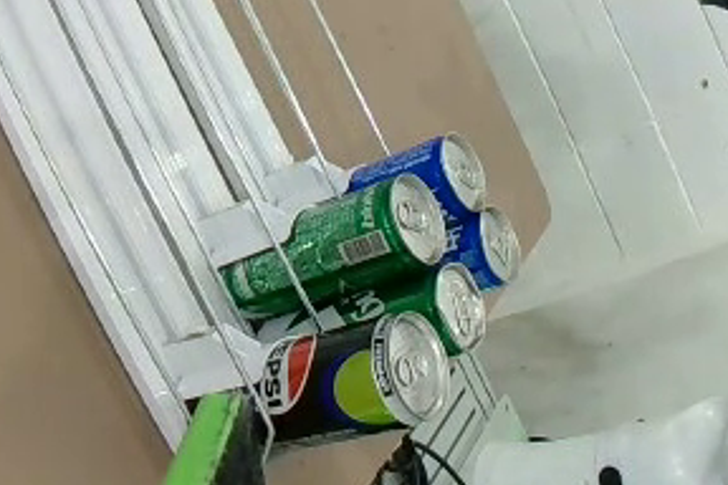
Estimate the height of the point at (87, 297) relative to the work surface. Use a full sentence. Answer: Measured up from the work surface, the point at (87, 297) is at 0.0 inches.
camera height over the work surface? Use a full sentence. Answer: The camera is 14.7 inches above the work surface.
